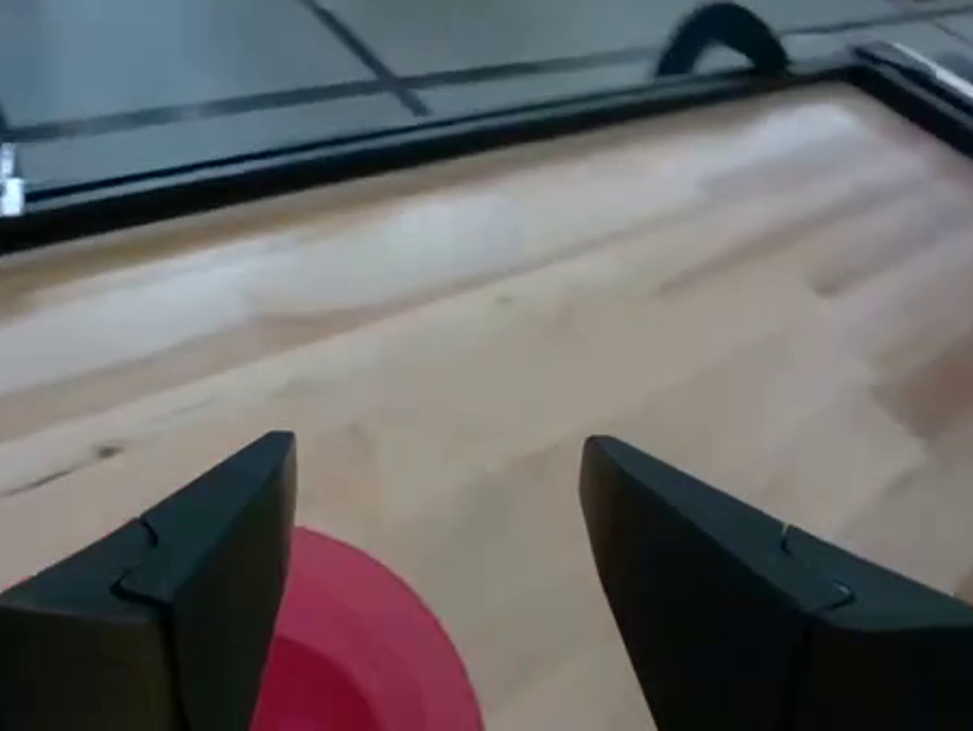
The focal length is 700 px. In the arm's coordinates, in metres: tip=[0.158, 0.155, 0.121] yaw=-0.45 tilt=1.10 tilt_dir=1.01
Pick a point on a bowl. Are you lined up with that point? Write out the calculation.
Bowl: pixel (351, 645)
Going straight down, the gripper lands at: (326, 719)
Gap right in the picture ≈ 0.007 m
Gap up in the picture ≈ 0.021 m
Picture right, in the arm's axes = (cos(yaw), sin(yaw)) = (cos(-0.45), sin(-0.45)) = (0.900, -0.435)
Picture up, in the arm's axes = (-sin(yaw), cos(yaw)) = (0.435, 0.900)
Move = gap right × picture right + gap up × picture up = 0.007 × (0.900, -0.435) + 0.021 × (0.435, 0.900) = (0.015, 0.016) m
New position = tip + move = (0.158, 0.155) + (0.015, 0.016) = (0.173, 0.171) m
Distance to move = √(0.015² + 0.016²) = 0.022 m
Lined up (within 0.02 m)? 0.022 ≥ 0.02, so no
